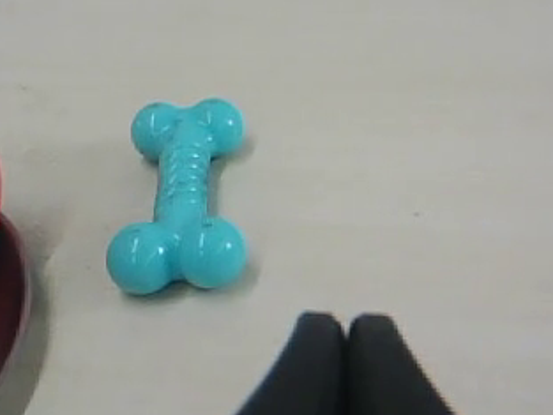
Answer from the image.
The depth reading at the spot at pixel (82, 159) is 48.3 centimetres.
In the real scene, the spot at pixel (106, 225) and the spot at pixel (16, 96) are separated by 15.2 centimetres, point to point.
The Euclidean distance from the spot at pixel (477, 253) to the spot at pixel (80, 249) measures 18.7 centimetres.
